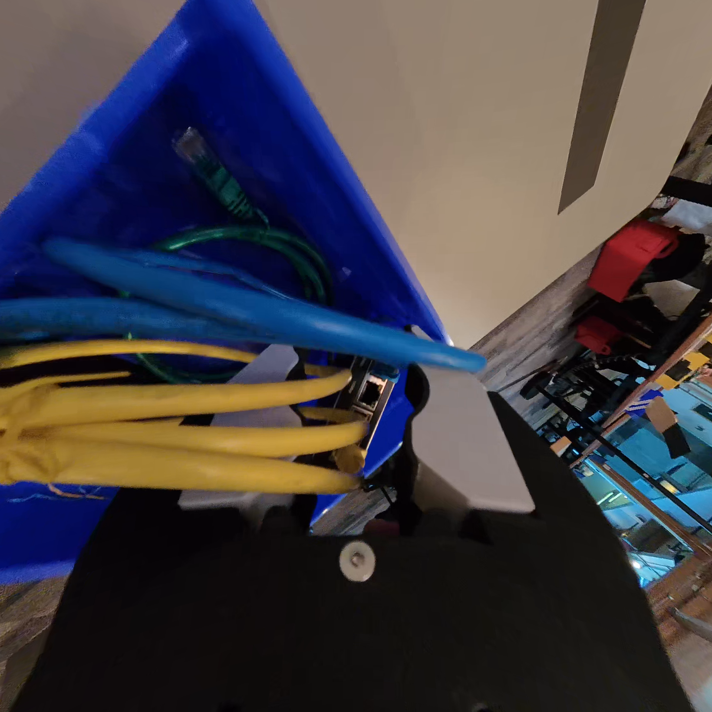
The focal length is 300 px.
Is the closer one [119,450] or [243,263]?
[119,450]

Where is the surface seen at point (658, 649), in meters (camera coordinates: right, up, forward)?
(0.044, -0.043, 0.044)

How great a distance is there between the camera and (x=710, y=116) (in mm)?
1628

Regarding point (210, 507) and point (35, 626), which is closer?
point (210, 507)

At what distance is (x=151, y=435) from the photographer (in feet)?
0.21

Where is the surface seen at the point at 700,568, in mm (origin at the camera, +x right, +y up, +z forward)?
(5279, -3255, 4580)

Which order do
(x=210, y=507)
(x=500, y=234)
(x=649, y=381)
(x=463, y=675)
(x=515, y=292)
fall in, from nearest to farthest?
(x=463, y=675)
(x=210, y=507)
(x=500, y=234)
(x=515, y=292)
(x=649, y=381)

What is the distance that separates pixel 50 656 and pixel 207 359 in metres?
0.17

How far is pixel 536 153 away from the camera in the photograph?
242mm

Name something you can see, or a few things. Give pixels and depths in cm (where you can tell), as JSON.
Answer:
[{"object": "blue cord", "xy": [246, 312]}, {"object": "switch", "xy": [366, 401]}, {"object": "grey table", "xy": [443, 135], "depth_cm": 19.3}, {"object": "blue bin", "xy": [246, 127]}, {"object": "green cord", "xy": [270, 236]}]

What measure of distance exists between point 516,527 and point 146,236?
184 millimetres

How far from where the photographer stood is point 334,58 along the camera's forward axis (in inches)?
5.56

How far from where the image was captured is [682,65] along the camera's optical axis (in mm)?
260

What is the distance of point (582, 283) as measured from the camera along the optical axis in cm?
222.6

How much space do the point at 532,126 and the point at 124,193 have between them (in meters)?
0.27

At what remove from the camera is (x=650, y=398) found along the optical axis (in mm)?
2590

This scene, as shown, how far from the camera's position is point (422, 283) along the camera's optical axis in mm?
274

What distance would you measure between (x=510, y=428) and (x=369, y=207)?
73mm
